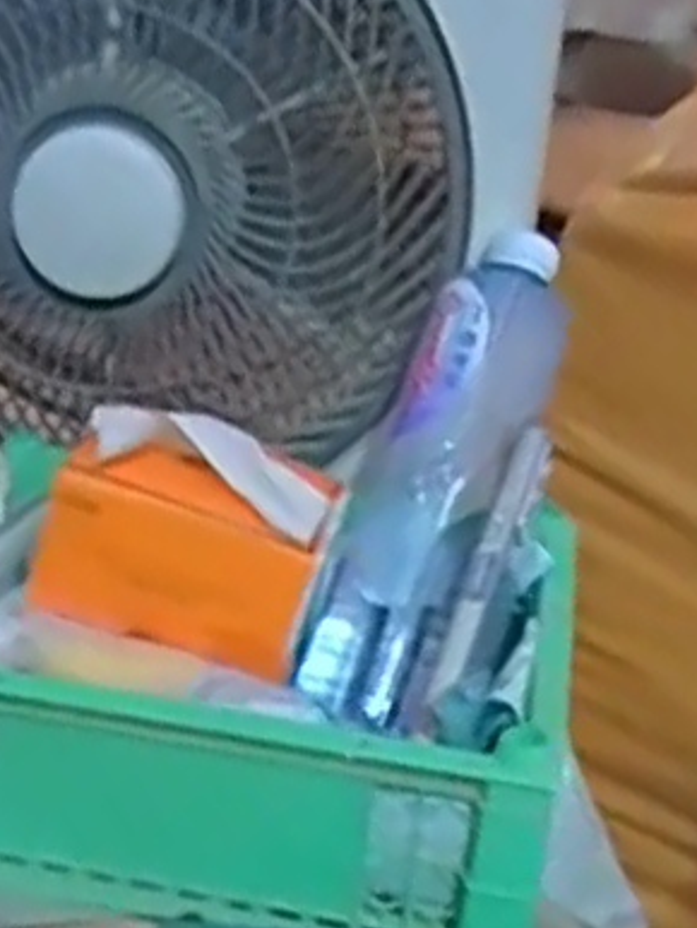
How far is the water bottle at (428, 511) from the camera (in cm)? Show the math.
Opposite edges: (548, 239), (341, 721)
Real size ≈ 22.4 cm
Size in pixels = √((548 - 341)² + (721 - 239)²) = 525 px
Focal length ≈ 1500 px
Depth = focal length · real size / size in pixels = 1500 · 22.4 / 525 = 64.0 cm
